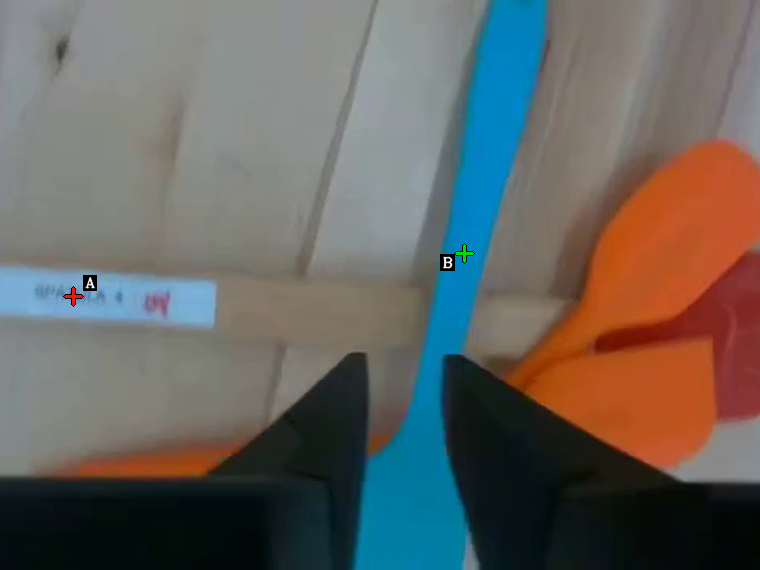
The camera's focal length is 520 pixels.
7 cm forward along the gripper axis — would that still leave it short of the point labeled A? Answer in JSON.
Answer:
{"value": false}
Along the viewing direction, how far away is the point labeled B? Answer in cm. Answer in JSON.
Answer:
{"value_cm": 15.2}
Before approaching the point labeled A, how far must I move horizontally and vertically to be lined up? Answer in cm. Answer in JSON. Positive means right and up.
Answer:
{"right_cm": -8.7, "up_cm": 0.6}
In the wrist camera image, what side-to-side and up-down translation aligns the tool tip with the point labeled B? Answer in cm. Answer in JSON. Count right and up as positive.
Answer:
{"right_cm": 2.0, "up_cm": 1.2}
